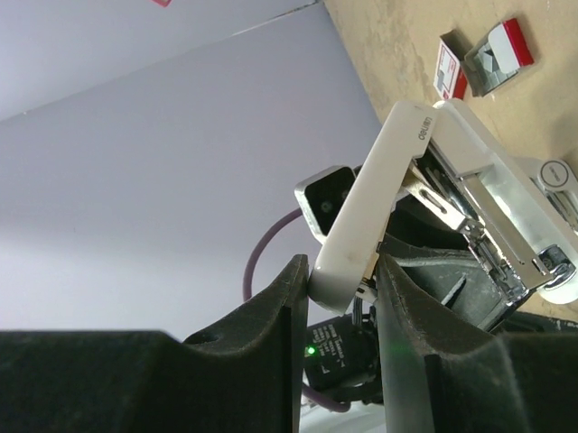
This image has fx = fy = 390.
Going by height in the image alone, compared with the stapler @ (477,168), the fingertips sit lower.
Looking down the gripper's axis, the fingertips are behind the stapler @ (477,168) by 5.1 cm.
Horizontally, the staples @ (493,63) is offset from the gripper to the right.
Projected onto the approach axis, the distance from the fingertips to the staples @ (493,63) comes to 21.3 cm.
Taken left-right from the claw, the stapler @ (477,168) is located 6.1 cm to the right.
